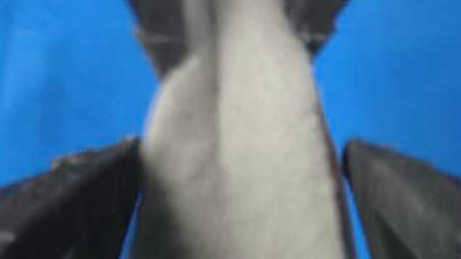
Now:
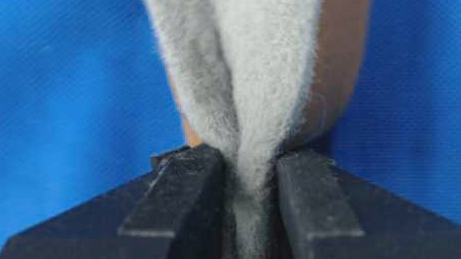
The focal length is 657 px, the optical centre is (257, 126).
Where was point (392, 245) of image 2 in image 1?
on the gripper
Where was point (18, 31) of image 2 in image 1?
out of view
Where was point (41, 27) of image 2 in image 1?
out of view
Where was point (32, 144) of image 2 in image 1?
out of view
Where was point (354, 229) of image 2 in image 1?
on the gripper
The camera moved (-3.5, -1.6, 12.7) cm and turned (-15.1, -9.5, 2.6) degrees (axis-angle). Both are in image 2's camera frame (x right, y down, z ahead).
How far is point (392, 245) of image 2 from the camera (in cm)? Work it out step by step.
In image 1: it moves with the camera, so can't triangulate
Depth ≈ 8.2 cm
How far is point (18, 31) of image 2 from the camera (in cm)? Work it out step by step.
In image 1: out of view, so can't triangulate
Depth ≈ 19.8 cm
